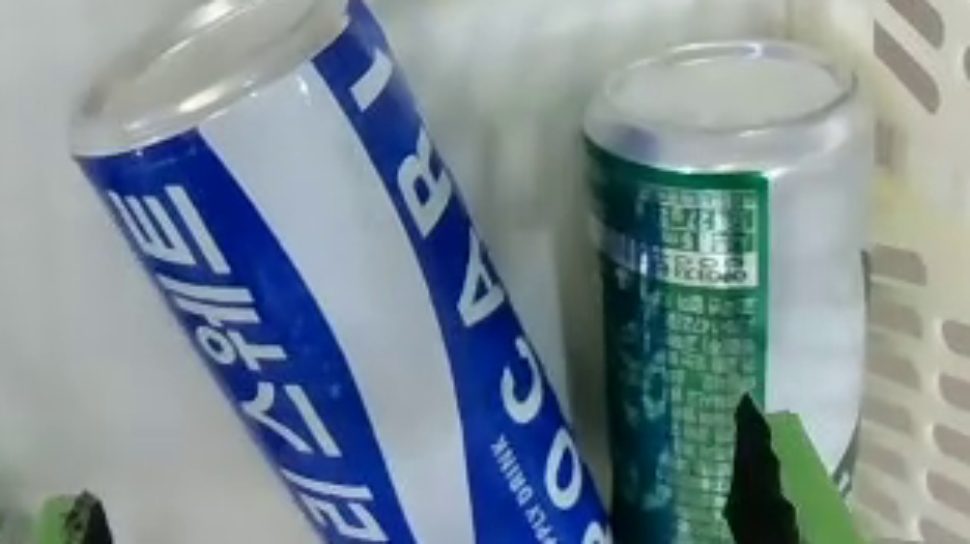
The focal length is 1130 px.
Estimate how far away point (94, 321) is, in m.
0.214
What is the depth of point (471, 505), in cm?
18.1
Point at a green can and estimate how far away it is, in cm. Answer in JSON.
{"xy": [732, 321], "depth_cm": 18.3}
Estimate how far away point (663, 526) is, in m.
0.211
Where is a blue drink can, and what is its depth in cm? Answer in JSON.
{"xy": [334, 321], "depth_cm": 16.4}
